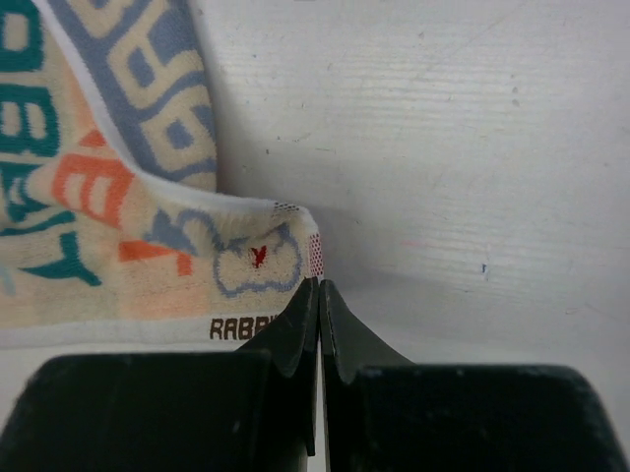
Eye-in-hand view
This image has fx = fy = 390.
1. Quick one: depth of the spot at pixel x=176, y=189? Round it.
6 in.
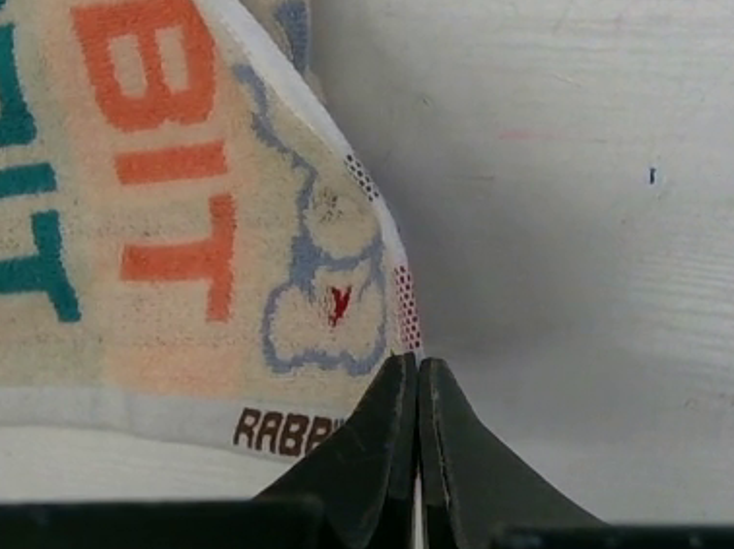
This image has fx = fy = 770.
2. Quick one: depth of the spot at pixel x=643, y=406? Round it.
8 in.
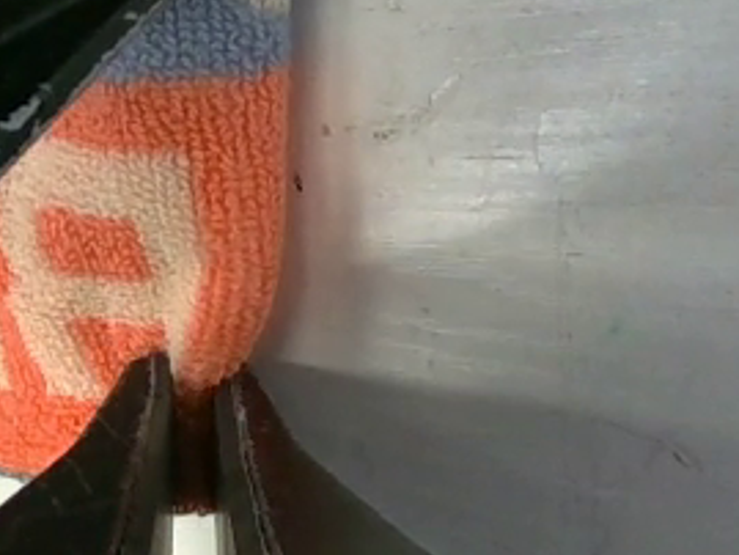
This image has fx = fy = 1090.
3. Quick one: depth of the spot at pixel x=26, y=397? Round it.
6 in.
